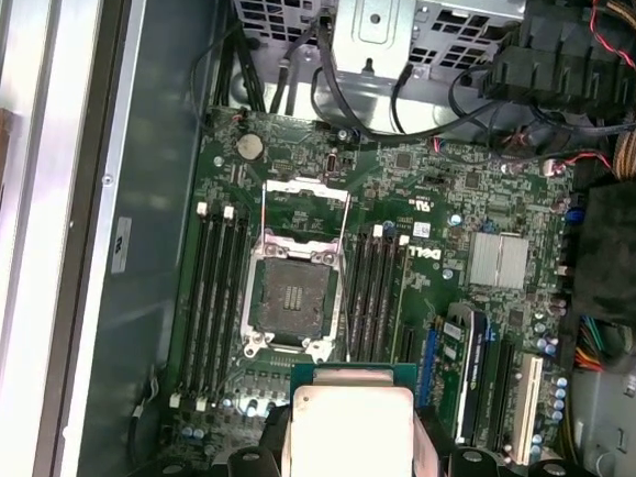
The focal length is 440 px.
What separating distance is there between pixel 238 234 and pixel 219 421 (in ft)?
0.486

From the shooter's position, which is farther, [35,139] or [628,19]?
[35,139]

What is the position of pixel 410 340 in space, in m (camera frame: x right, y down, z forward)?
(0.073, 0.080, 0.339)

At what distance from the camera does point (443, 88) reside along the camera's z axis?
36.6 centimetres

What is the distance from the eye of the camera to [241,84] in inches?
14.39

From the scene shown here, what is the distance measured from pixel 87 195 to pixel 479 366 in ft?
0.808

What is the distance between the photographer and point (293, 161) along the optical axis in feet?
1.144

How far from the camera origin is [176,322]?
0.343 metres

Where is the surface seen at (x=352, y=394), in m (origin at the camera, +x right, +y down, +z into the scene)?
(0.012, 0.053, 0.147)

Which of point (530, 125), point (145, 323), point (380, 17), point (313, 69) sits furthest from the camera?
point (313, 69)

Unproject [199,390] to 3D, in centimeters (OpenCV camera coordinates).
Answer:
(-9.2, 11.8, 33.8)

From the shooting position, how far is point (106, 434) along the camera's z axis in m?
0.244

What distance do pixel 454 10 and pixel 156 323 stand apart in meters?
0.294

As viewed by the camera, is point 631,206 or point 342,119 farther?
point 342,119

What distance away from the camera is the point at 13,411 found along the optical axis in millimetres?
359

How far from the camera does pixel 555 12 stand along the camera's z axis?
275 millimetres

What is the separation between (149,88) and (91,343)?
128 millimetres

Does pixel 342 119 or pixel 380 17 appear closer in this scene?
pixel 380 17

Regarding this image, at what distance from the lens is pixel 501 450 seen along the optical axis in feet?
1.115

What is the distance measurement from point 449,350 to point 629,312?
4.48 inches

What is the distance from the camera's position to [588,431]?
326 mm

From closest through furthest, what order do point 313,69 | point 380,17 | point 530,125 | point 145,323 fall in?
point 380,17
point 145,323
point 530,125
point 313,69

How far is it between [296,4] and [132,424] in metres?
0.307
